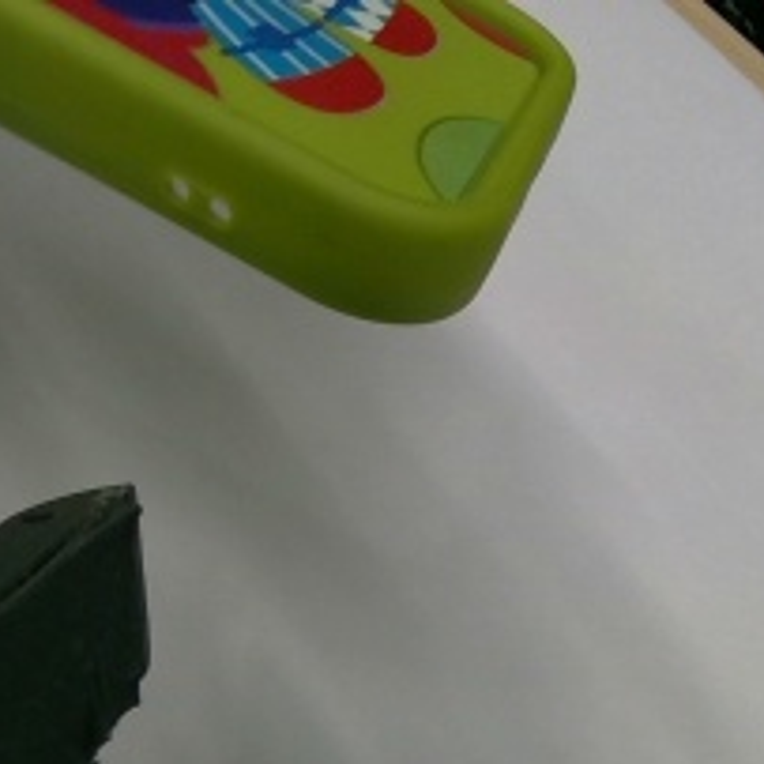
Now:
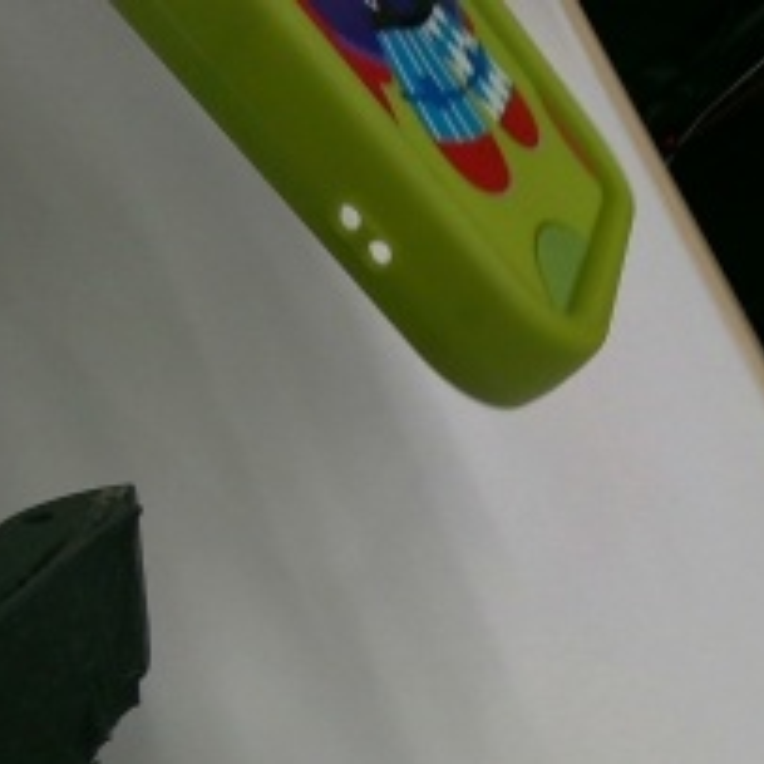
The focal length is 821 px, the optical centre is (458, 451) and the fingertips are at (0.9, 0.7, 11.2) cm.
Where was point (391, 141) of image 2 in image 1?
[181, 98]
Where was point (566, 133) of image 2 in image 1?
[478, 25]
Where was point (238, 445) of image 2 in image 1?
[282, 441]
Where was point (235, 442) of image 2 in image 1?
[278, 439]
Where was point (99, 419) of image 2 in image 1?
[142, 446]
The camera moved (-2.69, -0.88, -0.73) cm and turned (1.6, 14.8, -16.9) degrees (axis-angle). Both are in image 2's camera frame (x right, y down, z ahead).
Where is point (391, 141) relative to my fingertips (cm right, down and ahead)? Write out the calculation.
Match in image 1: (181, 98)
Lens distortion: small
Without the rotation = (181, 98) rotated by (-1.6, -14.8, 16.9) degrees = (56, -18)
Shift in x = 56 - 391 = -335 px
Pixels from centre = 56 - 458 = -402 px
Depth = (focal length * move right - pixels from centre * move ahead) / shift = (821 * (-2.69) - (-402) * (-0.73)) / (-335) = (-2208.49 - 293.46) / (-335) = -2501.95 / (-335) = 7.5 cm
Right of the camera = (x - centre x) * depth / focal length = (391 - 458) * 7.5 / 821 = -0.6 cm
Down from the camera = (y - centre y) * depth / focal length = (141 - 451) * 7.5 / 821 = -2.8 cm
Offset = (right, down, depth) - fingertips = (-0.6, -2.8, 7.5) - (0.9, 0.7, 11.2) = (-1.5, -3.5, -3.7) cm
If I closed now, would that point be between the fingertips? no
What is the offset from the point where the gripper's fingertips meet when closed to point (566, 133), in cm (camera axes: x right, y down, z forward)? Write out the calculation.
Match in image 1: (478, 25)
Lens distortion: small
Without the rotation = (478, 25) rotated by (-1.6, -14.8, 16.9) degrees = (388, 43)
Shift in x = 388 - 566 = -178 px
Pixels from centre = 388 - 458 = -70 px
Depth = (focal length * move right - pixels from centre * move ahead) / shift = (821 * (-2.69) - (-70) * (-0.73)) / (-178) = (-2208.49 - 51.1) / (-178) = -2259.59 / (-178) = 12.7 cm
Right of the camera = (x - centre x) * depth / focal length = (566 - 458) * 12.7 / 821 = 1.7 cm
Down from the camera = (y - centre y) * depth / focal length = (133 - 451) * 12.7 / 821 = -4.9 cm
Offset = (right, down, depth) - fingertips = (1.7, -4.9, 12.7) - (0.9, 0.7, 11.2) = (0.8, -5.6, 1.5) cm
If I closed now, would that point be between the fingertips? no
